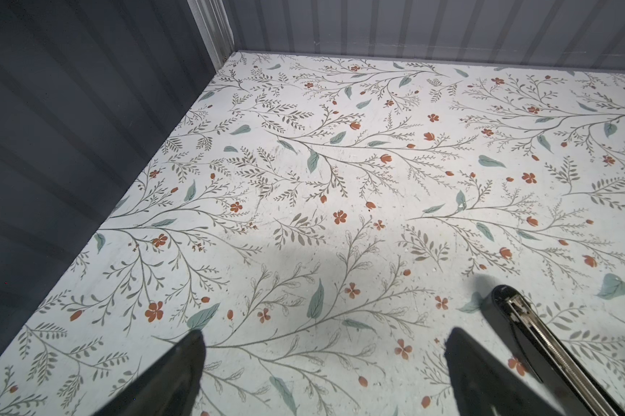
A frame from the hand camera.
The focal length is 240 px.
[request] To shove the black stapler at column 522, row 324 toward the middle of the image, which side of it do you press on, right or left?
[reply] right
[request] After spinning the image a half circle, would the black stapler at column 522, row 324 lie left or right of centre?
[reply] left
